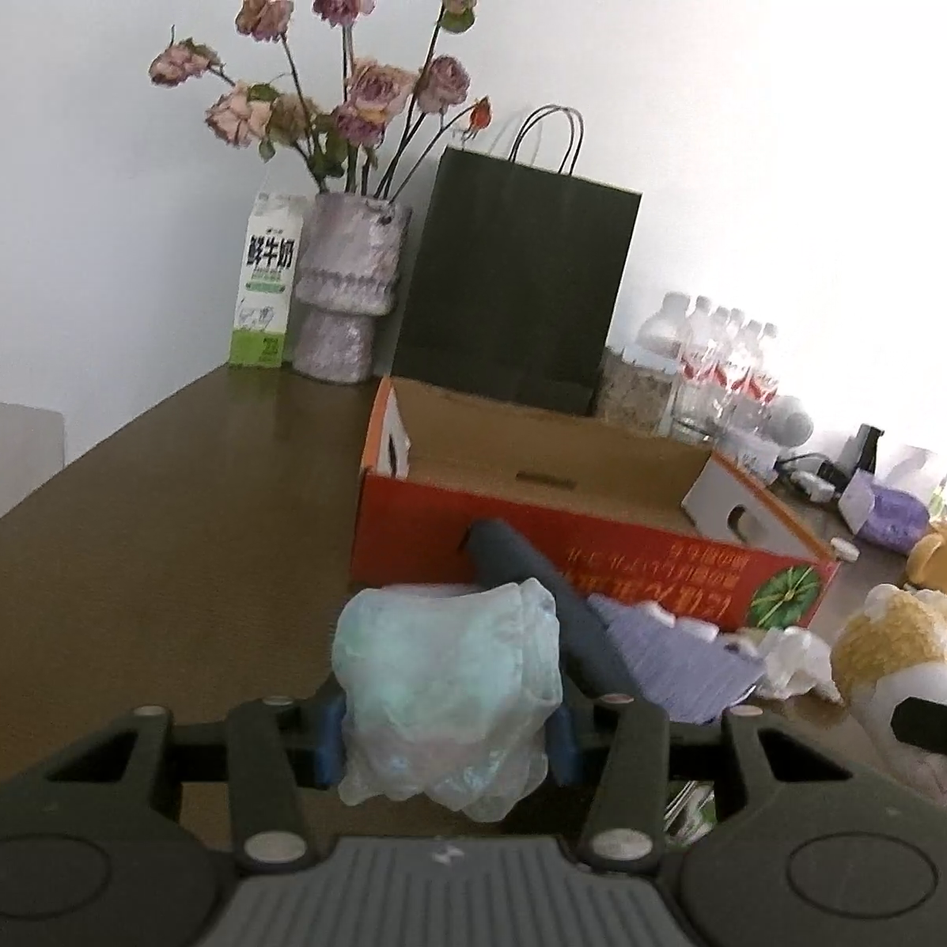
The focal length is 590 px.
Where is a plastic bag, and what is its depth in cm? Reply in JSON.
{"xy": [452, 686], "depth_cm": 11.9}
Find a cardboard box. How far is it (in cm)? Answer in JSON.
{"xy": [760, 561], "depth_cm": 34.4}
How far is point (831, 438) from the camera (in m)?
0.88
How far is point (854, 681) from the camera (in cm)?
21.5
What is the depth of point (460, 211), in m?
0.65
